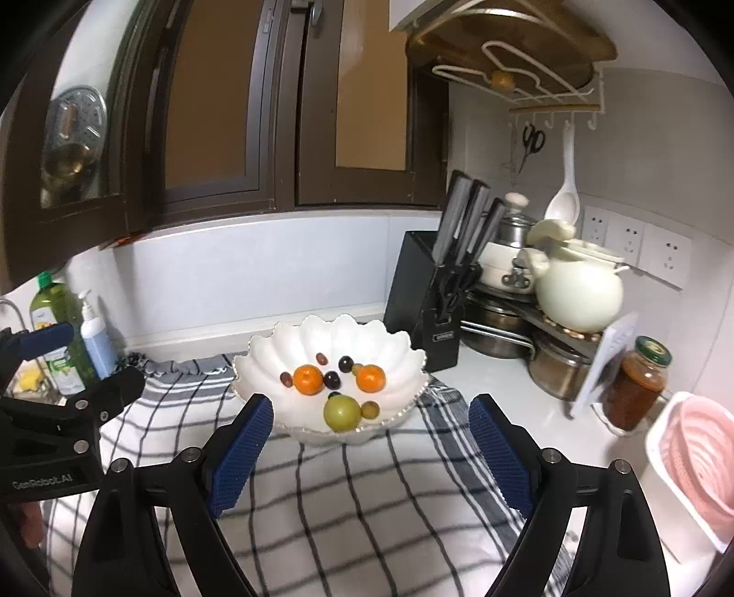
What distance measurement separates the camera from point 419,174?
0.590 metres

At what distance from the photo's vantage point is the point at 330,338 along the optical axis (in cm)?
50.9

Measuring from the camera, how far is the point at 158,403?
0.356 meters

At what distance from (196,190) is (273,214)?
0.700 feet

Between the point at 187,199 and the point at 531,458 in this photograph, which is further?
the point at 187,199

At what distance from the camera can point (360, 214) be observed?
0.526 meters

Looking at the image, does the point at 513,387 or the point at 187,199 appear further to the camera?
the point at 187,199

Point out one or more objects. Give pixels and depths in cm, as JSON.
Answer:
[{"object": "white bowl", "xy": [399, 367], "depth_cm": 44.6}, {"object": "checked cloth", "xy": [367, 504], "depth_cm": 25.8}]

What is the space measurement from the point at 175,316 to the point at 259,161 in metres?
0.371

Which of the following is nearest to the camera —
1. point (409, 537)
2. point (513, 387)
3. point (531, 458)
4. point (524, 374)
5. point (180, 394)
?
point (531, 458)

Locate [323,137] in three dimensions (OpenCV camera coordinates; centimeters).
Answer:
(-9.6, -35.7, 48.0)

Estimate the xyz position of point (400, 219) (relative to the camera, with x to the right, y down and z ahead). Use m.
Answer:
(0.060, -0.196, 0.551)

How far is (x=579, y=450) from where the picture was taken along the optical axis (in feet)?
0.979

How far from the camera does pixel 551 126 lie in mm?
363

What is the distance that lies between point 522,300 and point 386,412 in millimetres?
309

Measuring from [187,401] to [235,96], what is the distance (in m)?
0.629

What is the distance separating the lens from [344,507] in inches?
10.01

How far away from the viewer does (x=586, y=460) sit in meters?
0.278
